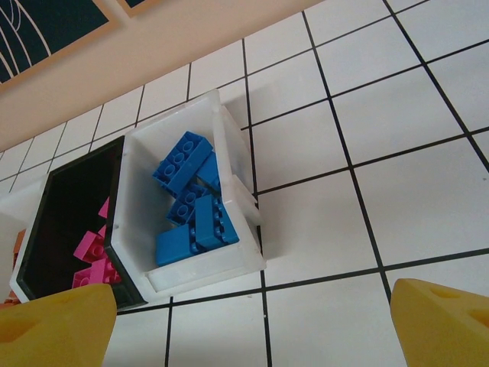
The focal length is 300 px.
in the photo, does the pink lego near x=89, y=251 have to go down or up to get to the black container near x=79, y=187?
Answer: Up
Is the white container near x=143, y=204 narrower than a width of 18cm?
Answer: Yes
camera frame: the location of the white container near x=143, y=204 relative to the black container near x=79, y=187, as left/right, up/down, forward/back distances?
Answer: 10.7cm to the right, then 1.7cm down, then 7.5cm back
